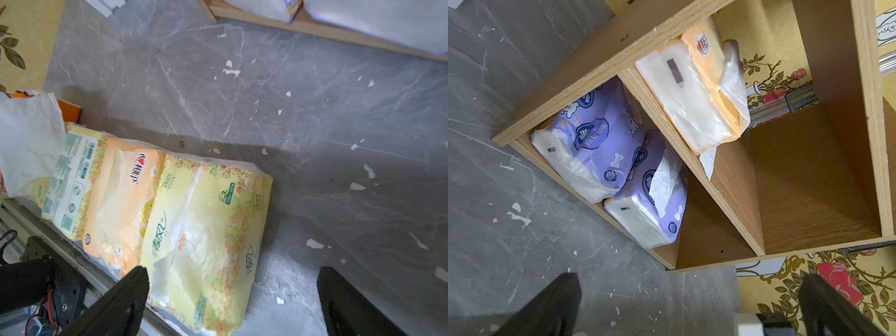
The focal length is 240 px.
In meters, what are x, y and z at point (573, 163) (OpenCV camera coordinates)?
(-0.099, -0.006, 0.255)

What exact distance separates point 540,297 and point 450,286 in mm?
184

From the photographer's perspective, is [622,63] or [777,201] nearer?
[622,63]

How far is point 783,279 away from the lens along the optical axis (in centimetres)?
67.9

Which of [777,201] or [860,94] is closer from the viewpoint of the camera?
[860,94]

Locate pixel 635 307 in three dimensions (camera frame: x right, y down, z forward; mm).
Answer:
(-48, 179, 355)

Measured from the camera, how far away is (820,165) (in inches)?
14.74

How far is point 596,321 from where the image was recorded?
301 mm

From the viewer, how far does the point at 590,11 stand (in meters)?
0.444

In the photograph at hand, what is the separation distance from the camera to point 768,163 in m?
0.434

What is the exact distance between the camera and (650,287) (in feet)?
1.280

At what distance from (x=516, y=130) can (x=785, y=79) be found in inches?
30.07

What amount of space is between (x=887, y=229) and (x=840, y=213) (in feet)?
0.183

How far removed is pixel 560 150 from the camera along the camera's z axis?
9.88 inches

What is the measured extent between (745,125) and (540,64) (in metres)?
0.282

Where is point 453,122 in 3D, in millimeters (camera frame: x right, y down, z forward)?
(-197, -40, 231)

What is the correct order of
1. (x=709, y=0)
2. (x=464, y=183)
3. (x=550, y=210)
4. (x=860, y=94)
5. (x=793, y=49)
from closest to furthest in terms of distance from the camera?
(x=709, y=0) < (x=860, y=94) < (x=464, y=183) < (x=550, y=210) < (x=793, y=49)

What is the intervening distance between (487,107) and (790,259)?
736 millimetres

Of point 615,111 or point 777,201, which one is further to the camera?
point 777,201

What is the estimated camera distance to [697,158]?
239 mm

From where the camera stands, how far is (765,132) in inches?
19.14

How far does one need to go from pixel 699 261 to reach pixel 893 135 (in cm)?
33.8

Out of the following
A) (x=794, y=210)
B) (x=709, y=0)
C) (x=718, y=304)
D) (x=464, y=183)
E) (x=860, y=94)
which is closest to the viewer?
(x=709, y=0)
